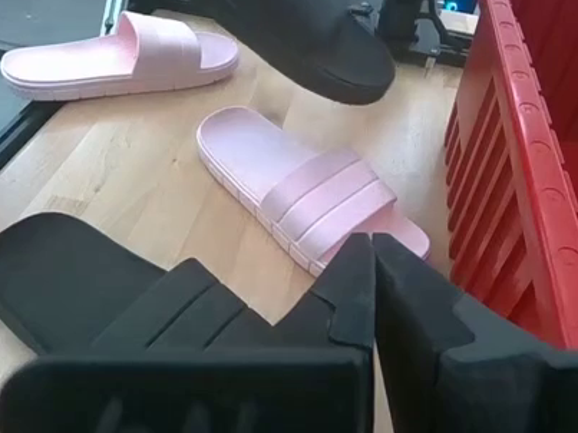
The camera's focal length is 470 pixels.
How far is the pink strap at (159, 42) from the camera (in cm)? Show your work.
Physical size: about 6.8 cm
Opposite edges: (159, 17), (159, 75)
Size in pixels = 75 - 17 = 58 px
Distance from the camera = focal length * physical size / size in pixels = 470 * 6.8 / 58 = 55.1 cm
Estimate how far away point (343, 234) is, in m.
0.364
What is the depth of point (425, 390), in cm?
6.9
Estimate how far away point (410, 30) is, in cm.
64.3
